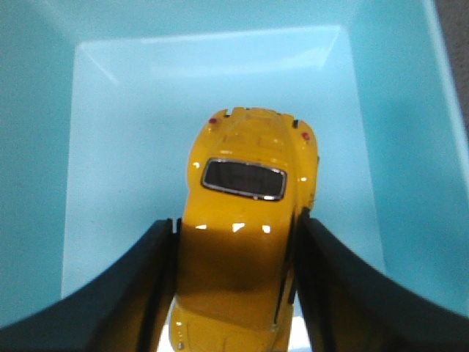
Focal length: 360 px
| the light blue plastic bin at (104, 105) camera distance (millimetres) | 277 |
